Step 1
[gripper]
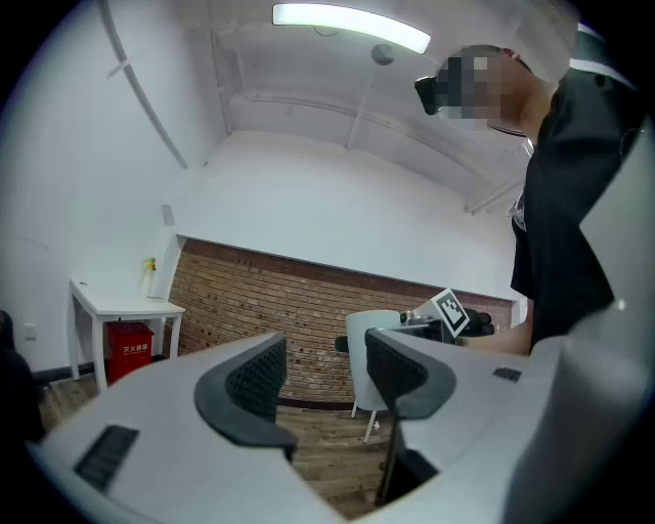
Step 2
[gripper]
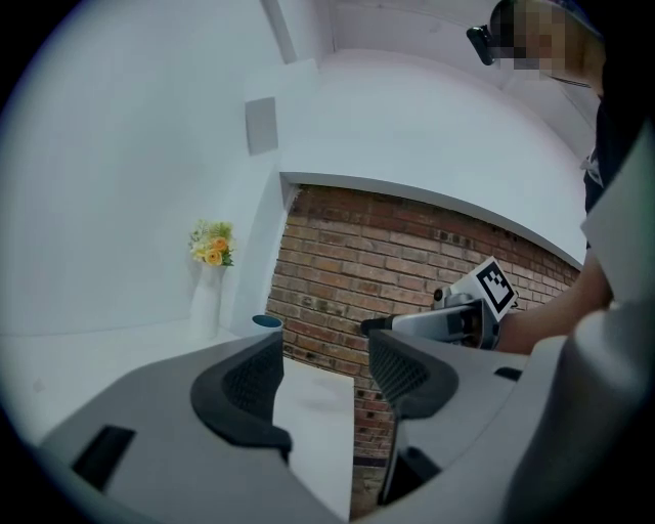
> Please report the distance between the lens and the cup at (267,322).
0.4 m.
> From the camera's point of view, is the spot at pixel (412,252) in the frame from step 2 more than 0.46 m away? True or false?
true
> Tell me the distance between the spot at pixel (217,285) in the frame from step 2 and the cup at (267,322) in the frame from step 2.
My estimate is 0.2 m.
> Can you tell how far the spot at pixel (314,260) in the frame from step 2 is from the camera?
Estimated at 0.7 m.
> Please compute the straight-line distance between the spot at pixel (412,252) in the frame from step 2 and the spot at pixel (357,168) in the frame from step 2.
About 0.4 m.
